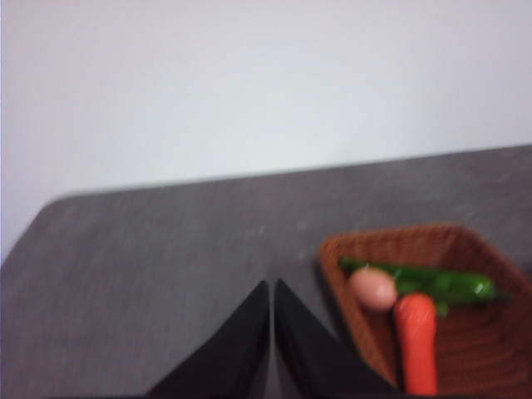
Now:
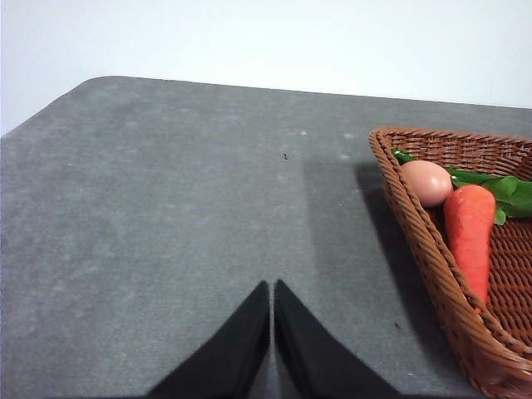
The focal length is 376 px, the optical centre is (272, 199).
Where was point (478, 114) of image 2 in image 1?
[413, 172]
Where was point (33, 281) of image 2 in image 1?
out of view
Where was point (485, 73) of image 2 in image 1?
[412, 133]
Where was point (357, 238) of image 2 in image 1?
hidden
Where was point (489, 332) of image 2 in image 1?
out of view
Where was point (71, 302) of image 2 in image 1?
out of view
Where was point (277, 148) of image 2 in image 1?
[239, 256]
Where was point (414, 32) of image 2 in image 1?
[343, 111]
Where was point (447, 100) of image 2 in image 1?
[384, 161]
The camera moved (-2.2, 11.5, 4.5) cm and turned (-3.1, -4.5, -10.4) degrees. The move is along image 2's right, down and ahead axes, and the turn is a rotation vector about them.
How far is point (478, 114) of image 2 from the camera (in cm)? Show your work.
Same point in image 1: (413, 172)
Lens distortion: small
With the camera's turn undone = (413, 172) rotated by (3.1, 4.5, 10.4) degrees = (453, 180)
Parallax in y = 180 - 114 = 66 px
Pixels from centre = 180 - 199 = -19 px
Depth = (focal length * move down - pixels from centre * move ahead) / parallax = (376 * 11.5 - (-19) * 4.5) / 66 = (4324 - (-85.5)) / 66 = 4409.5 / 66 = 66.8 cm
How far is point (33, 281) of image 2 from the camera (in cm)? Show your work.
Same point in image 1: out of view, so can't triangulate
Depth by eye ≈ 27.3 cm
